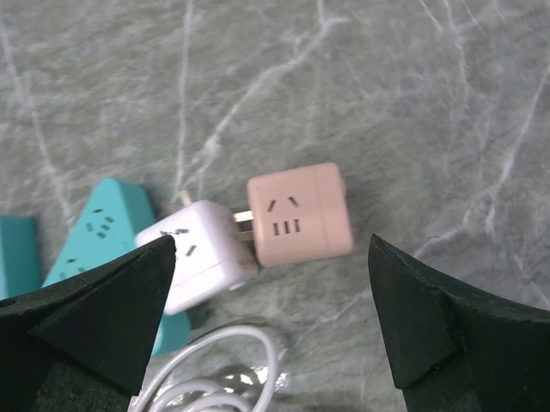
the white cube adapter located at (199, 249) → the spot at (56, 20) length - 28 centimetres.
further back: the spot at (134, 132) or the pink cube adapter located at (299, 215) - The spot at (134, 132).
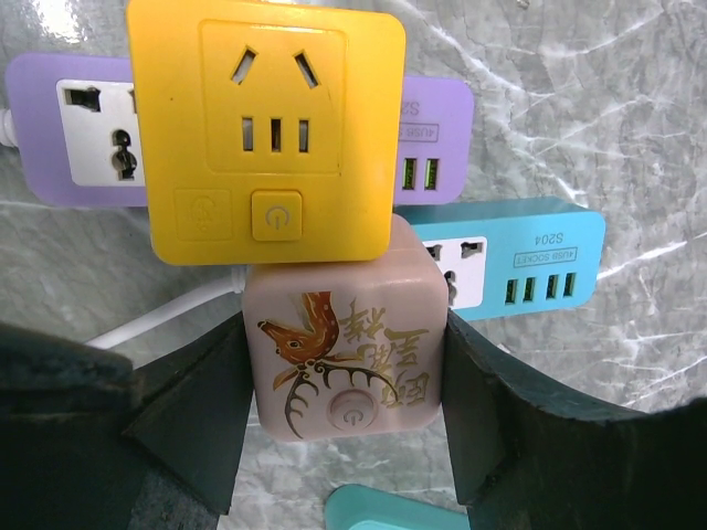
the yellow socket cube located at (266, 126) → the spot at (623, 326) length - 25 centimetres.
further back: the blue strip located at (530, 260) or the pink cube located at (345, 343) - The blue strip.
